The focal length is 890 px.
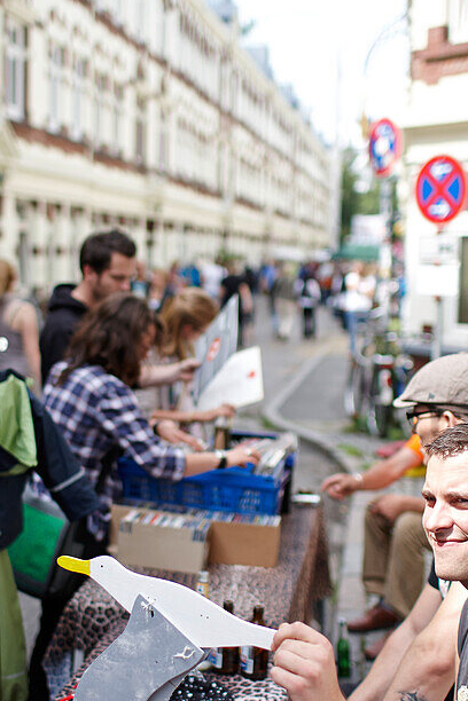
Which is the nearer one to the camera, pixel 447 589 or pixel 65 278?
pixel 447 589

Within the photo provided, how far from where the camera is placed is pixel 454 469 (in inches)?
73.5

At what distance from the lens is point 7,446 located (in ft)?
9.85

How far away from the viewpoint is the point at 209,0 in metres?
47.3

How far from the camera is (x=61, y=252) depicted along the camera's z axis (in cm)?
2108

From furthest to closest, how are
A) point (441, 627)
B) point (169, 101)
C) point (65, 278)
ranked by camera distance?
point (169, 101) → point (65, 278) → point (441, 627)

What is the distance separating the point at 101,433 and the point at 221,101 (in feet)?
128

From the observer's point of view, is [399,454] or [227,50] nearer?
[399,454]

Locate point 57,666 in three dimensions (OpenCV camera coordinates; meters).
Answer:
(-0.68, 1.22, 3.38)

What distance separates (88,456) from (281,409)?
988 centimetres

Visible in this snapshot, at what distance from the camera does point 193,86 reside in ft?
115

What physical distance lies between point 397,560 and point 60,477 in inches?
83.9

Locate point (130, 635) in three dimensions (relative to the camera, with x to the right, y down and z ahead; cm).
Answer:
(-24, 65, 199)

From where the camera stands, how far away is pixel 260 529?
11.7ft

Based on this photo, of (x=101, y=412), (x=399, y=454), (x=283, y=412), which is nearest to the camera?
(x=101, y=412)

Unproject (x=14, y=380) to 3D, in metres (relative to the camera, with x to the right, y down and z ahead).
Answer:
(-0.78, 0.11, 3.14)

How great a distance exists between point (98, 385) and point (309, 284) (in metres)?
22.0

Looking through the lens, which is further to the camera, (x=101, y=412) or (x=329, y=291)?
(x=329, y=291)

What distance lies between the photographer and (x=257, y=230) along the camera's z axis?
170 ft

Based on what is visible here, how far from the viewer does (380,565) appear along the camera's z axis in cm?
516

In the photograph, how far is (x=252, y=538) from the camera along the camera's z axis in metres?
3.58

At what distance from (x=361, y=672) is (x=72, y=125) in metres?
18.9

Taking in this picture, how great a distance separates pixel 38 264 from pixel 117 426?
1635 centimetres
